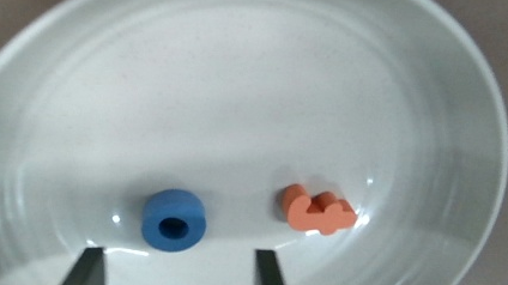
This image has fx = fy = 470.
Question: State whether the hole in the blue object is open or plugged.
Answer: The hole looks open, with nothing plugging it.

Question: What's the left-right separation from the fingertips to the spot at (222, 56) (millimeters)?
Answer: right 14 millimetres

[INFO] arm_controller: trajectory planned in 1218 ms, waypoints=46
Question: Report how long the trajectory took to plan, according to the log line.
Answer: The trajectory took 1218 ms to plan.

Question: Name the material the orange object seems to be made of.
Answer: Plastic or painted wood

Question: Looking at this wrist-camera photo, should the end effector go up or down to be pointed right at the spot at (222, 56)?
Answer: up

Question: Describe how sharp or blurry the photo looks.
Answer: The photo is slightly soft and blurry, with little fine detail.

